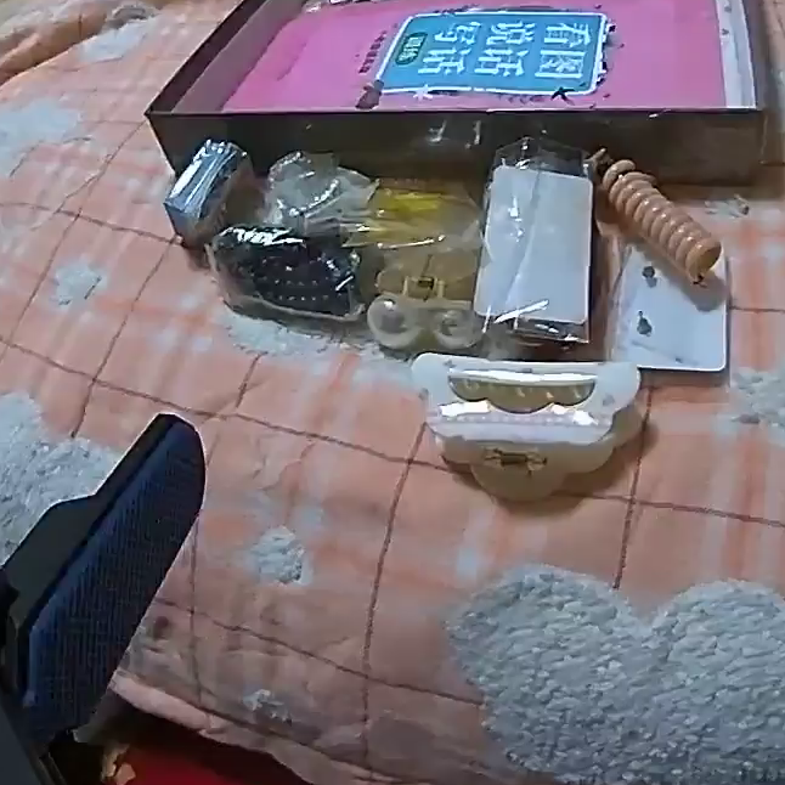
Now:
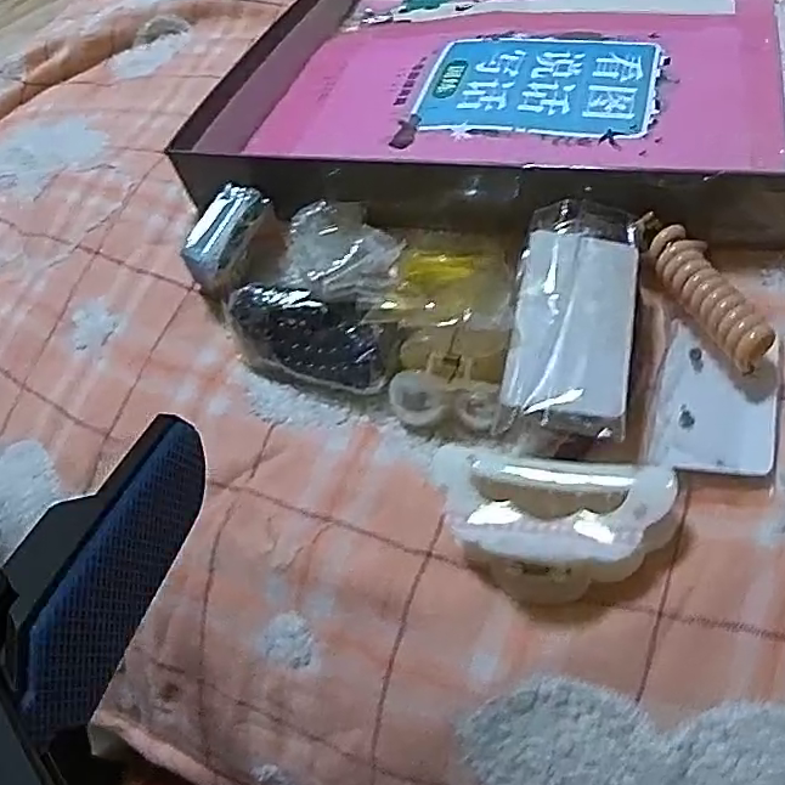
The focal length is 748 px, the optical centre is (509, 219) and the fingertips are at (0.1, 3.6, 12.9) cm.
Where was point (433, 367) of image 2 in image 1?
[408, 290]
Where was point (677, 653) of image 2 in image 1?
[650, 537]
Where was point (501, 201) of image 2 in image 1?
[463, 147]
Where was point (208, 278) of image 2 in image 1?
[190, 228]
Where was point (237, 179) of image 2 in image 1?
[216, 135]
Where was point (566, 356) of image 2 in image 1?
[532, 271]
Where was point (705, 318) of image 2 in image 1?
[656, 237]
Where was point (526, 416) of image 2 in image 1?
[497, 324]
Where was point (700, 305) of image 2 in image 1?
[651, 225]
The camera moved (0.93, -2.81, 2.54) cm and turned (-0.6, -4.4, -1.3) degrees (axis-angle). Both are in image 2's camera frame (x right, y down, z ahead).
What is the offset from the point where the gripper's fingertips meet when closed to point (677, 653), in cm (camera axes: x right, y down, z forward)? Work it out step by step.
In image 1: (650, 537)
Lens distortion: too large to triangulate
Estimated depth ≈ 18.8 cm
Right of the camera ≈ 4.9 cm
Down from the camera ≈ 12.7 cm
Offset = (right, down, depth) - fingertips = (4.9, 12.7, 18.8) - (0.1, 3.6, 12.9) = (4.8, 9.1, 5.9) cm
Between the fingers? no
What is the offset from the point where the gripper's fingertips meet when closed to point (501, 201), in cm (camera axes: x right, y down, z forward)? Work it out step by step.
In image 1: (463, 147)
Lens distortion: small
With the camera's turn undone = (463, 147) rotated by (0.6, 4.4, 1.3) degrees = (522, 139)
Disparity in y = 139 - 201 = -62 px
Pixels from centre = 139 - 219 = -80 px
Depth = (focal length × move down - pixels from centre × move ahead) / disparity = (748 × (-2.81) - (-80) × 2.54) / (-62) = (-2101.88 - (-203.2)) / (-62) = -1898.68 / (-62) = 30.6 cm
Right of the camera = (x - centre x) × depth / focal length = (501 - 509) × 30.6 / 748 = -0.3 cm
Down from the camera = (y - centre y) × depth / focal length = (201 - 219) × 30.6 / 748 = -0.7 cm
Offset = (right, down, depth) - fingertips = (-0.3, -0.7, 30.6) - (0.1, 3.6, 12.9) = (-0.4, -4.3, 17.7) cm
Between the fingers? no
